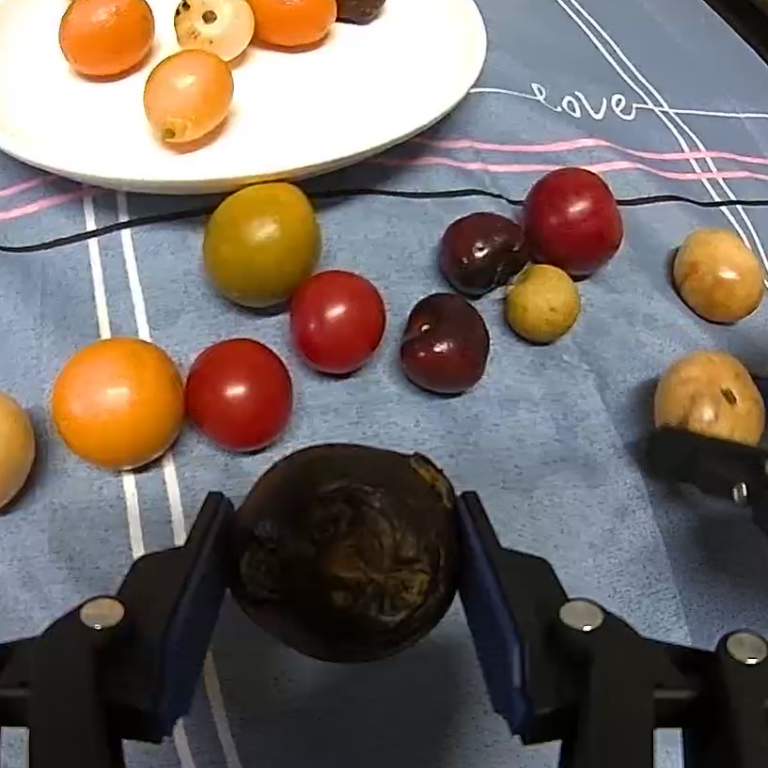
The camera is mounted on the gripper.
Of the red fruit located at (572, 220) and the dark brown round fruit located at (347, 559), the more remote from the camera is the red fruit.
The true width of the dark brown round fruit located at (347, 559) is 4 cm.
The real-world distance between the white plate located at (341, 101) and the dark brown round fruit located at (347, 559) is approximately 21 cm.
